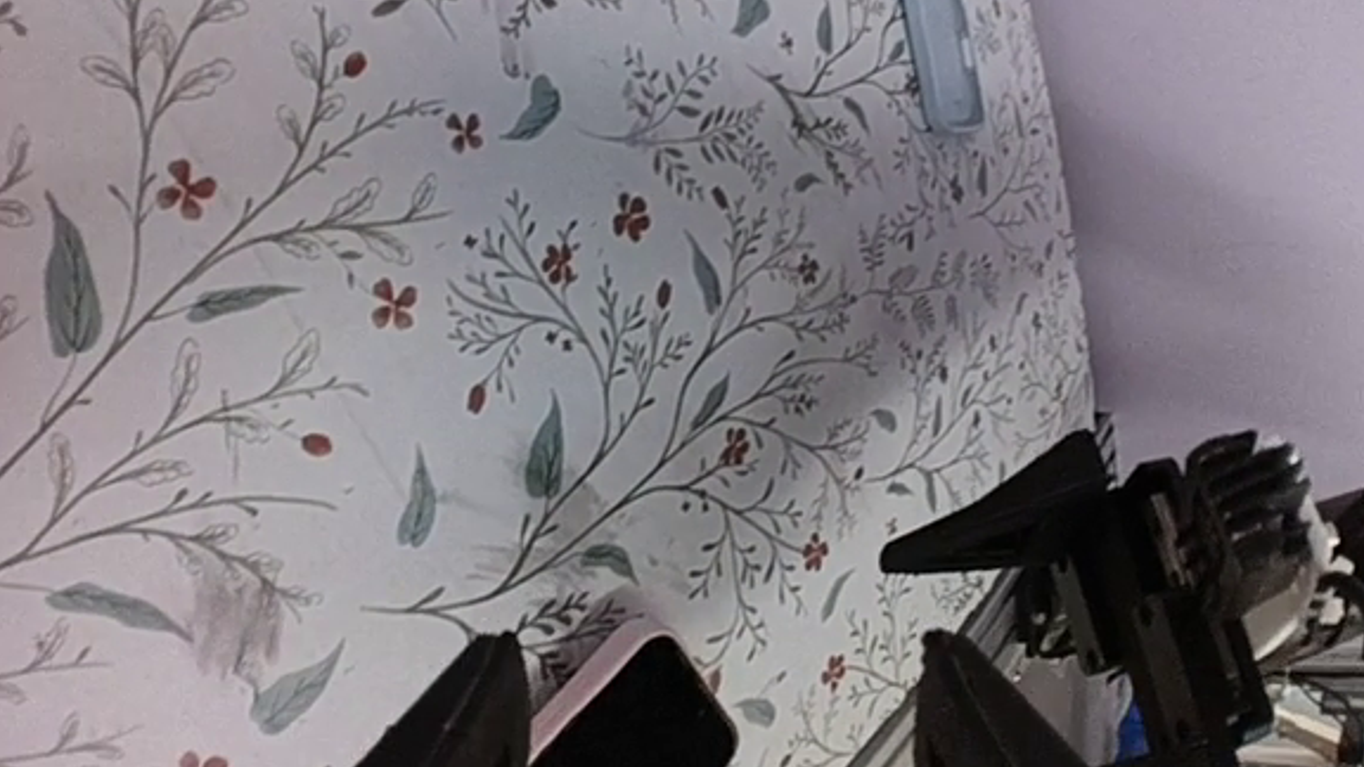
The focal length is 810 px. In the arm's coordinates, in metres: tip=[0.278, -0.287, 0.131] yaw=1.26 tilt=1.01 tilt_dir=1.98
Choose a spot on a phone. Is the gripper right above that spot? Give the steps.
Phone: pixel (635, 737)
Going straight down, the gripper lands at: (320, 528)
Offset right in the image: about 0.090 m
Offset up in the image: about -0.074 m
Image right, in the arm's axes = (cos(yaw), sin(yaw)) = (cos(1.26), sin(1.26)) = (0.306, 0.952)
Image up, in the arm's axes = (-sin(yaw), cos(yaw)) = (-0.952, 0.306)
Move = offset right * image right + offset up * image up = 0.090 * (0.306, 0.952) + (-0.074) * (-0.952, 0.306) = (0.098, 0.063) m
Target = tip + move = (0.278, -0.287) + (0.098, 0.063) = (0.376, -0.224) m
Distance to move = sqrt(0.098^2 + 0.063^2) = 0.117 m
Lined up (within 0.02 m)? 0.117 >= 0.02, so no
